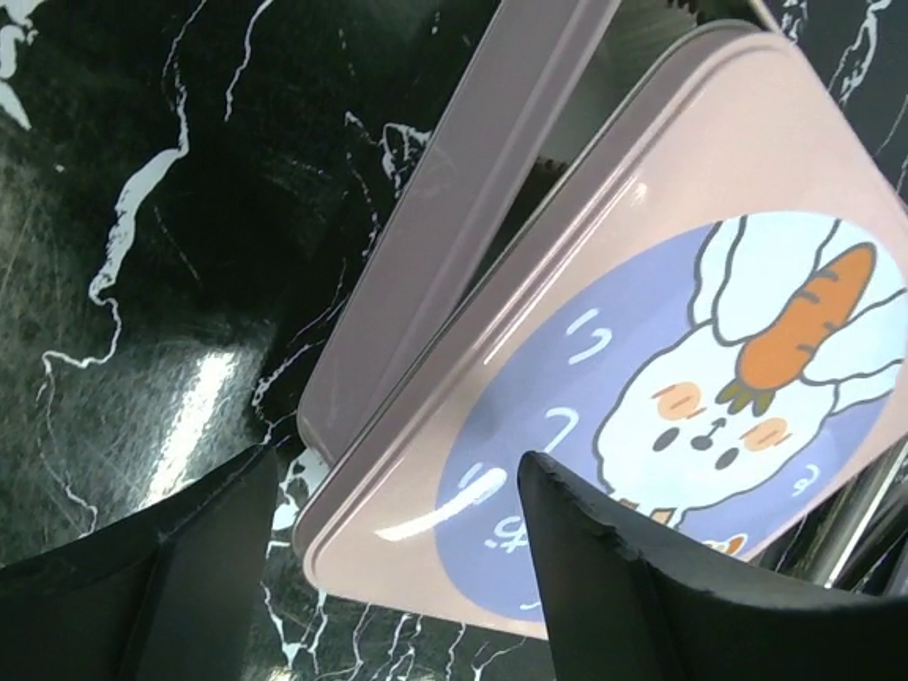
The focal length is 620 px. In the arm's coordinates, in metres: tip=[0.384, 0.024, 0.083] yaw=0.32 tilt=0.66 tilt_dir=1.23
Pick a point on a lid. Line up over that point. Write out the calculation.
Lid: pixel (689, 330)
Going straight down, the gripper lands at: (397, 463)
Gap right in the image ≈ 0.077 m
Gap up in the image ≈ 0.029 m
Image right, in the arm's axes = (cos(yaw), sin(yaw)) = (cos(0.32), sin(0.32)) = (0.949, 0.315)
Image up, in the arm's axes = (-sin(yaw), cos(yaw)) = (-0.315, 0.949)
Move = gap right × image right + gap up × image up = 0.077 × (0.949, 0.315) + 0.029 × (-0.315, 0.949) = (0.064, 0.052) m
Goal = tip + move = (0.384, 0.024) + (0.064, 0.052) = (0.448, 0.076) m
Distance to move = √(0.064² + 0.052²) = 0.082 m
Lined up before moving (within 0.02 m)? 0.082 ≥ 0.02, so no
